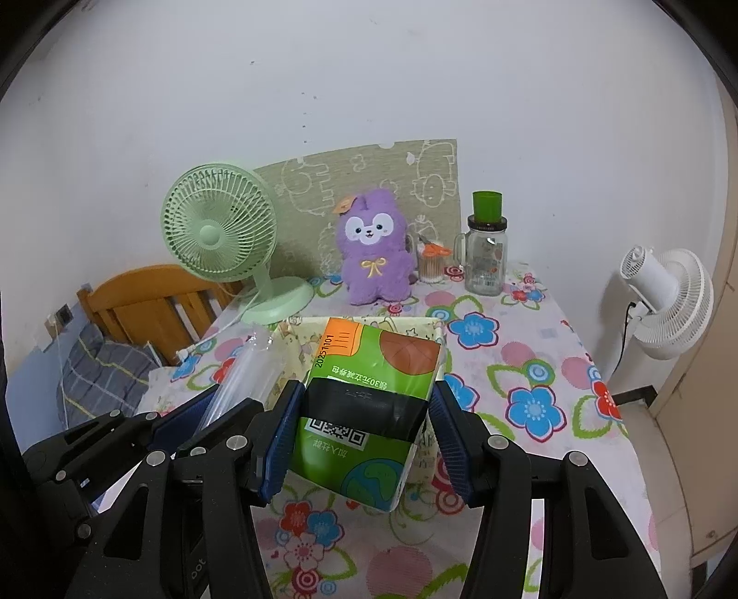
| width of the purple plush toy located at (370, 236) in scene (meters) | 0.120 |
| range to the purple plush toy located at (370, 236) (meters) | 0.501 |
